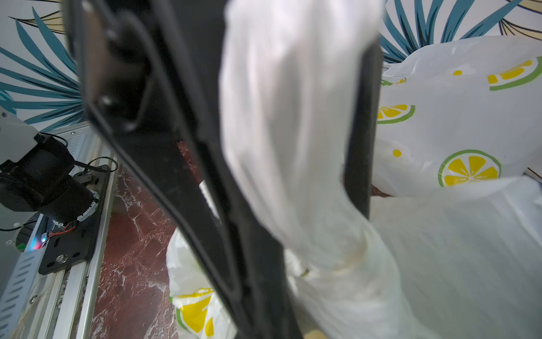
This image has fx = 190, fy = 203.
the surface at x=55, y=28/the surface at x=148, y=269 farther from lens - the surface at x=55, y=28
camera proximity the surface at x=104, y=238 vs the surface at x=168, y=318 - the surface at x=168, y=318
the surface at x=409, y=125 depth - 28.4 cm
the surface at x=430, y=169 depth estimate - 25.7 cm
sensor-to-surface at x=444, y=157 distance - 25.3 cm
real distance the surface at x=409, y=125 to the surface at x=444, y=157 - 6.0 cm
